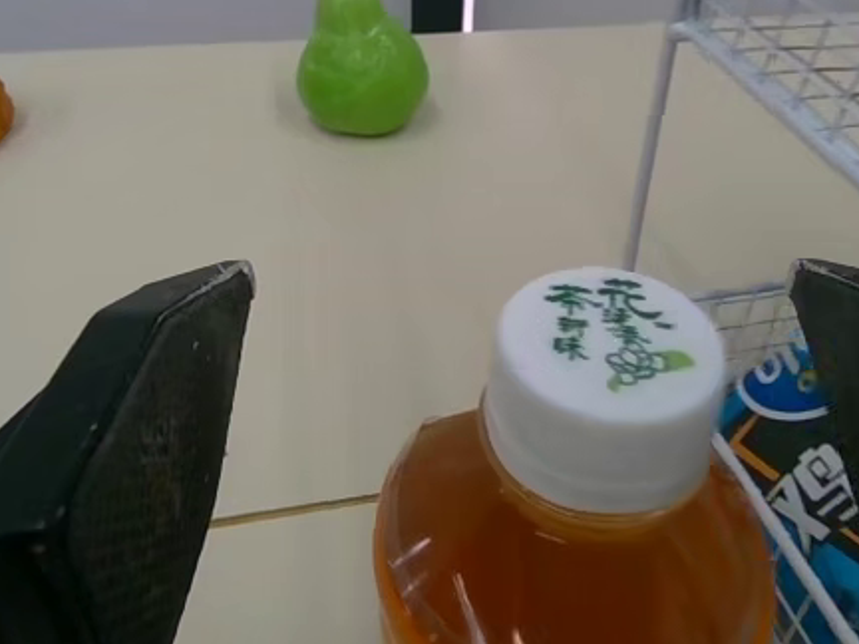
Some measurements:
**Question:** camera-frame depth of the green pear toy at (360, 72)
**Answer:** That's 42.0 cm.

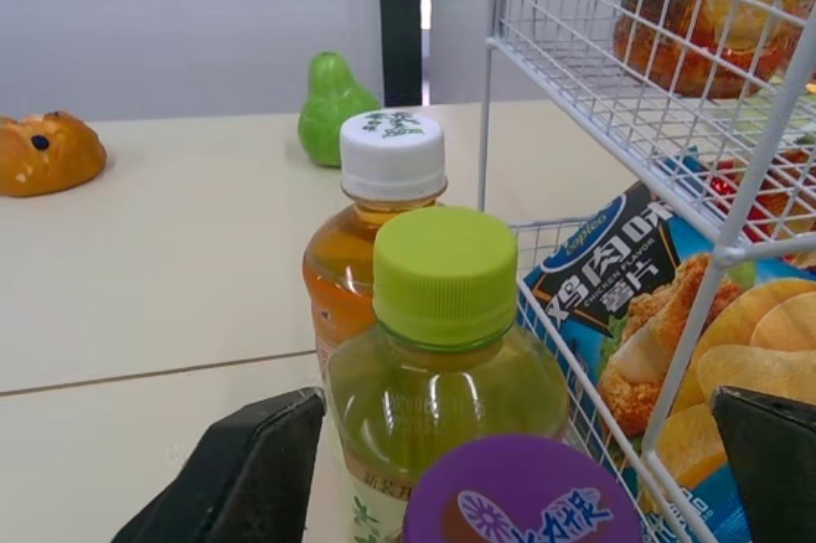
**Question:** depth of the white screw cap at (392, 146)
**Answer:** That's 15.5 cm.

